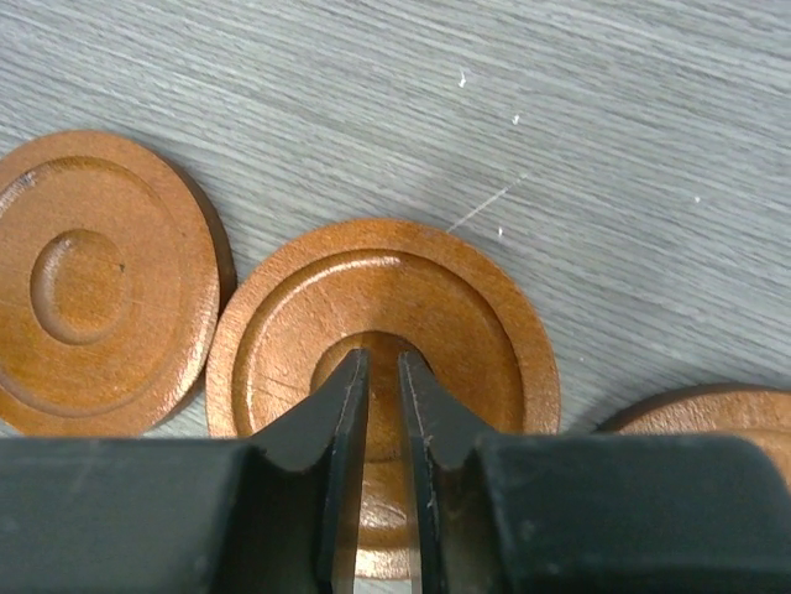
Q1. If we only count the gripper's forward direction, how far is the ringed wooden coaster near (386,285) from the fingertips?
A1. 1.7 cm.

